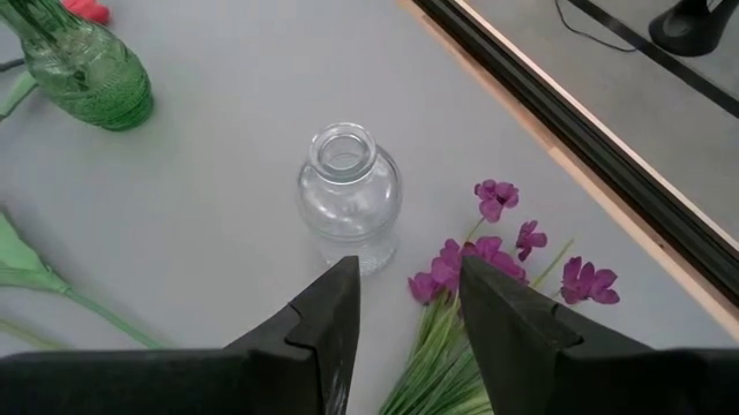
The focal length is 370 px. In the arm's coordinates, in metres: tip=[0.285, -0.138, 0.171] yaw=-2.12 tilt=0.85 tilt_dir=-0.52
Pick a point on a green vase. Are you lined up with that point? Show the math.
Green vase: at (88, 73)
Spot straight below the gripper: (397, 353)
Error right in the picture ≈ -0.241 m
Error up in the picture ≈ 0.197 m
Picture right, in the arm's axes = (cos(yaw), sin(yaw)) = (cos(-2.12), sin(-2.12)) = (-0.522, -0.853)
Picture up, in the arm's axes = (-sin(yaw), cos(yaw)) = (0.853, -0.522)
Move = error right × picture right + error up × picture up = -0.241 × (-0.522, -0.853) + 0.197 × (0.853, -0.522) = (0.294, 0.103) m
Goal = tip + move = (0.285, -0.138) + (0.294, 0.103) = (0.579, -0.035) m
Length of the move = √(0.294² + 0.103²) = 0.312 m
Lined up (within 0.02 m)? 0.312 ≥ 0.02, so no
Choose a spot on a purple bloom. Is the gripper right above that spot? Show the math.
Purple bloom: at (497, 194)
Spot straight below the gripper: (397, 353)
Error right in the picture ≈ 0.070 m
Error up in the picture ≈ 0.098 m
Picture right, in the arm's axes = (cos(yaw), sin(yaw)) = (cos(-2.12), sin(-2.12)) = (-0.522, -0.853)
Picture up, in the arm's axes = (-sin(yaw), cos(yaw)) = (0.853, -0.522)
Move = error right × picture right + error up × picture up = 0.070 × (-0.522, -0.853) + 0.098 × (0.853, -0.522) = (0.047, -0.111) m
Goal = tip + move = (0.285, -0.138) + (0.047, -0.111) = (0.332, -0.249) m
Length of the move = √(0.047² + (-0.111)²) = 0.121 m
Lined up (within 0.02 m)? 0.121 ≥ 0.02, so no
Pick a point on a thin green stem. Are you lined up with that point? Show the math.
Thin green stem: at (83, 300)
Spot straight below the gripper: (397, 353)
Error right in the picture ≈ -0.238 m
Error up in the picture ≈ 0.036 m
Picture right, in the arm's axes = (cos(yaw), sin(yaw)) = (cos(-2.12), sin(-2.12)) = (-0.522, -0.853)
Picture up, in the arm's axes = (-sin(yaw), cos(yaw)) = (0.853, -0.522)
Move = error right × picture right + error up × picture up = -0.238 × (-0.522, -0.853) + 0.036 × (0.853, -0.522) = (0.155, 0.184) m
Goal = tip + move = (0.285, -0.138) + (0.155, 0.184) = (0.440, 0.046) m
Length of the move = √(0.155² + 0.184²) = 0.241 m
Lined up (within 0.02 m)? 0.241 ≥ 0.02, so no
